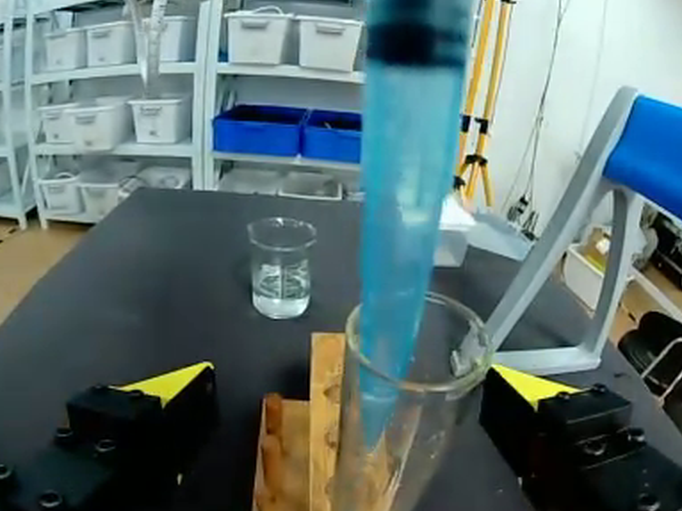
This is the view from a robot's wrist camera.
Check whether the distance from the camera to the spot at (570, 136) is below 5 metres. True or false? true
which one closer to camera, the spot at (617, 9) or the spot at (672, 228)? the spot at (617, 9)
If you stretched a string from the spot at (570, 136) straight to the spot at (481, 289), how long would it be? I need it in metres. approximately 2.46 metres
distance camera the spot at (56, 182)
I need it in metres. approximately 1.67 metres
